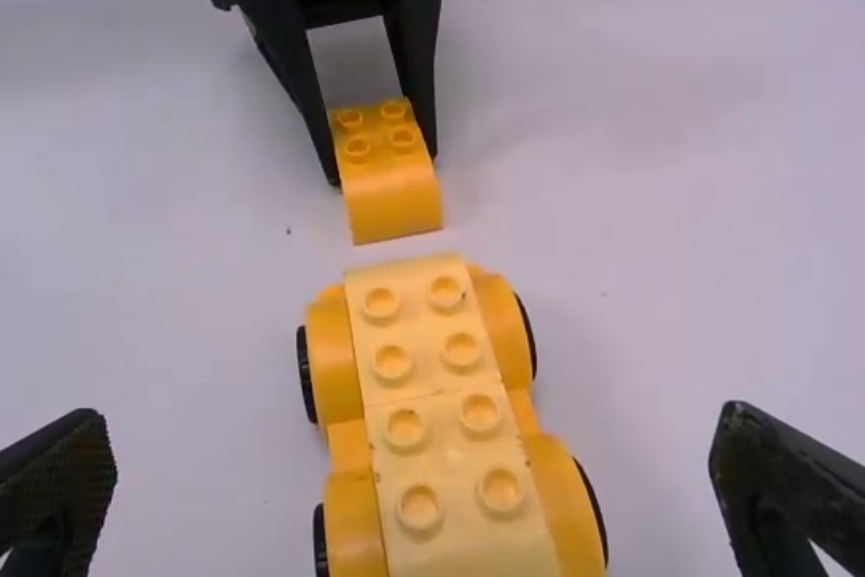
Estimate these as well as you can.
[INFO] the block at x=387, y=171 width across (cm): 3
